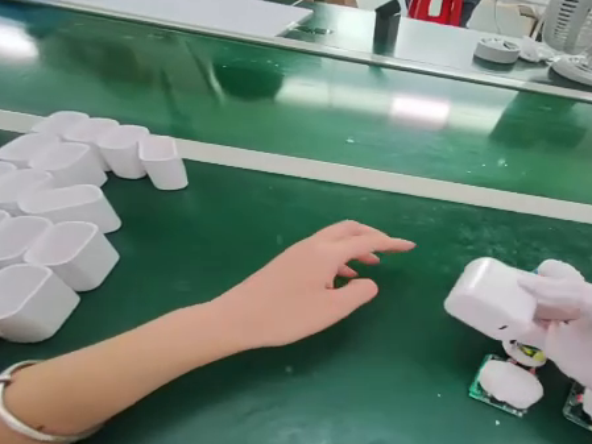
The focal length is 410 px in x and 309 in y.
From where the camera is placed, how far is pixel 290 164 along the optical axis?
428 mm

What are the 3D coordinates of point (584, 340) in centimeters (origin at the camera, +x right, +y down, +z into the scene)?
(16.1, 8.9, 19.6)

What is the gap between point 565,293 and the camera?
19.2 centimetres

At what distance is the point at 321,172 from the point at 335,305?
0.225 metres

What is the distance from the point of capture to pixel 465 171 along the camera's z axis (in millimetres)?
464

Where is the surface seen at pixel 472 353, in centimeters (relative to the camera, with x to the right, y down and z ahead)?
(12.3, 12.4, 26.6)

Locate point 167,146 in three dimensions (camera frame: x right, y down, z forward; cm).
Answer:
(-10.3, -8.5, 41.2)

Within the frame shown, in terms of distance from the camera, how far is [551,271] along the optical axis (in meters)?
0.307

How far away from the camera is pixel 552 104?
2.500 feet

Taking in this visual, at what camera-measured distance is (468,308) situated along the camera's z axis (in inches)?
7.94

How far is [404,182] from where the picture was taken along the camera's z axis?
16.46 inches

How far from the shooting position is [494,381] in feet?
0.761

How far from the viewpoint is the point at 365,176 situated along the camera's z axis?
1.379 ft
